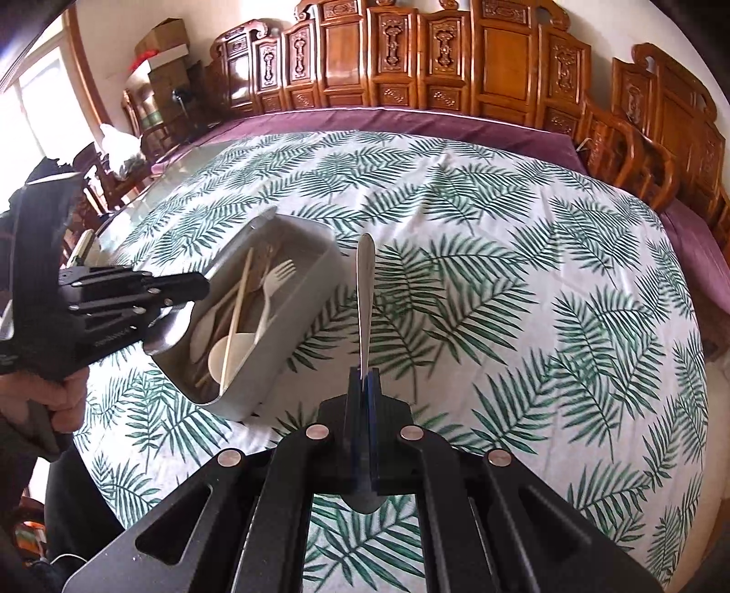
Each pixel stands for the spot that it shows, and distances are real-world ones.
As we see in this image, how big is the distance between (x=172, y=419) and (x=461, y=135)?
976 millimetres

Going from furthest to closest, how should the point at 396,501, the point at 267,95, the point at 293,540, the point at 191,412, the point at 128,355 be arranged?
the point at 267,95
the point at 128,355
the point at 191,412
the point at 396,501
the point at 293,540

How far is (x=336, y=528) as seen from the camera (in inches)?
6.50

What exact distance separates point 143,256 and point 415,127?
2.873ft

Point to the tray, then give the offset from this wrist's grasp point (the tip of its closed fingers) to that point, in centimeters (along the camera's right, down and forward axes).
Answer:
(292, 329), offset (-6.4, -1.8, 11.4)

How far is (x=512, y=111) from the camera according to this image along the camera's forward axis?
77.2 centimetres

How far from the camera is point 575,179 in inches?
14.72

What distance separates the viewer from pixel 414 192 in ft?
1.241

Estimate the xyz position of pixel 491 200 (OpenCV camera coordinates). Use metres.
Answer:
(0.182, -0.152, 0.350)

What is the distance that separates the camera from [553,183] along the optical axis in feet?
1.215

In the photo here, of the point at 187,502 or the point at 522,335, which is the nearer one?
the point at 187,502

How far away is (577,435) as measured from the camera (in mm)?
172

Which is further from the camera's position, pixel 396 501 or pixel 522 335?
pixel 522 335

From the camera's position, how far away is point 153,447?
20.8 centimetres

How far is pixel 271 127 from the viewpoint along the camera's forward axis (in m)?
1.016

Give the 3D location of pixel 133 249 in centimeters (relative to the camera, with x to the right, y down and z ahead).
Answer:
(-47.8, -12.1, 43.0)

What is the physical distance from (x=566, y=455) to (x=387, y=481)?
0.207m

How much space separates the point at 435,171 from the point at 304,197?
213 mm
